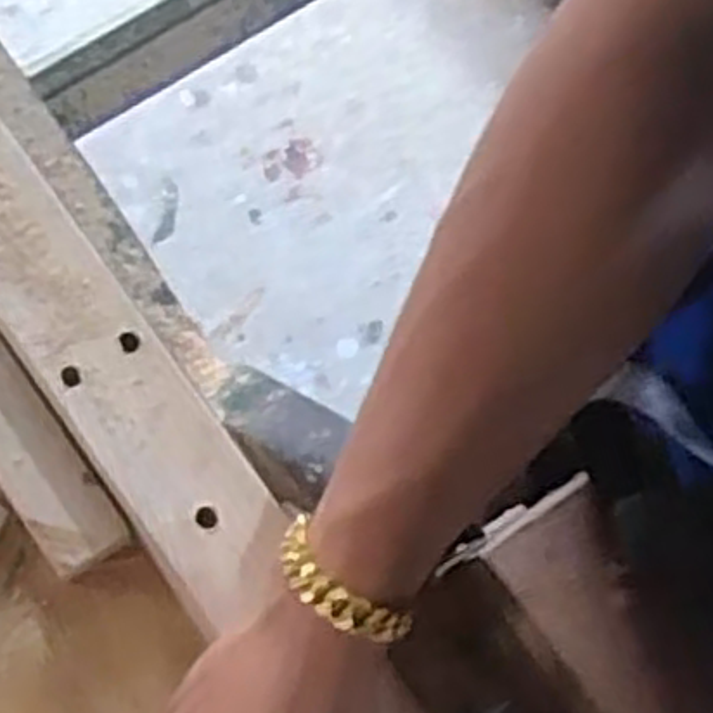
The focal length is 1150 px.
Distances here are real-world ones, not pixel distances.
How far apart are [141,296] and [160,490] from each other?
120 millimetres

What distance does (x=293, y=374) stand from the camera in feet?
4.27

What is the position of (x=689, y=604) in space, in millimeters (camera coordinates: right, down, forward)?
(122, 93, 442)

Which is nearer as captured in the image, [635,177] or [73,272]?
[635,177]

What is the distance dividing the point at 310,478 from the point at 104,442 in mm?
84

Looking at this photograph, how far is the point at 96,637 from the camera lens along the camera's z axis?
455 millimetres

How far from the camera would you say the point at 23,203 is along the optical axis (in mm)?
478

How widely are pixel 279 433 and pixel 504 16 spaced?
3.734ft

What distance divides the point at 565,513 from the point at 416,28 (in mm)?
1103

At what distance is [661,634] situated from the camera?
44.5cm

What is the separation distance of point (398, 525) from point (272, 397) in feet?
0.50

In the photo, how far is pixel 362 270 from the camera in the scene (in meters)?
1.36

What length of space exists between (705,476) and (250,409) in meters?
0.18

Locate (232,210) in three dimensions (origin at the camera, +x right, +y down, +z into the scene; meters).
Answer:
(-0.147, -0.167, 1.369)

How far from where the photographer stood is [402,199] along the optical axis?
1.39 metres

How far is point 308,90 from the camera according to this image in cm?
145.3

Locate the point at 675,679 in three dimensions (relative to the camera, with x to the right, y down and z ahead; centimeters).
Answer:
(11.9, 12.3, 44.6)

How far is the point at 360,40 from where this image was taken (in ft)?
4.82

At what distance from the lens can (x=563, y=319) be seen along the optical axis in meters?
0.34
